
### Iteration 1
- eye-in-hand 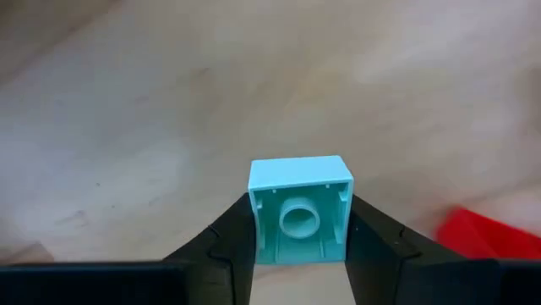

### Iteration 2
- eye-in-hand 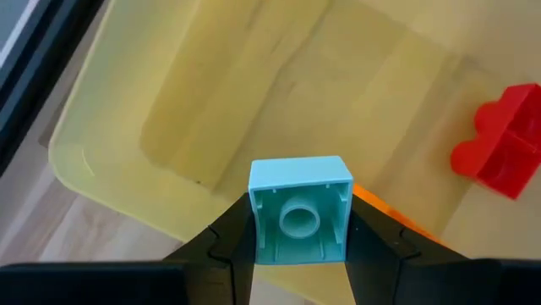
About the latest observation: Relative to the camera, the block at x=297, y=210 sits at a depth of 0.095 m.
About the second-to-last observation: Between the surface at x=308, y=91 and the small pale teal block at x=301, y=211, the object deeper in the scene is the surface at x=308, y=91.
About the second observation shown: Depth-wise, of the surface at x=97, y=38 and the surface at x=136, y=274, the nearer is the surface at x=136, y=274.
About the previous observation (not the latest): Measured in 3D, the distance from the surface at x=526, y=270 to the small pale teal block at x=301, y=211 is 0.064 m.
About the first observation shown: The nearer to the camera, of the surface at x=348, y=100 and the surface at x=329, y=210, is the surface at x=329, y=210.
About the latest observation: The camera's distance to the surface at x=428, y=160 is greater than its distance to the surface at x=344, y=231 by 0.113 m.
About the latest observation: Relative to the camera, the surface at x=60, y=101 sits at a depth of 0.197 m.
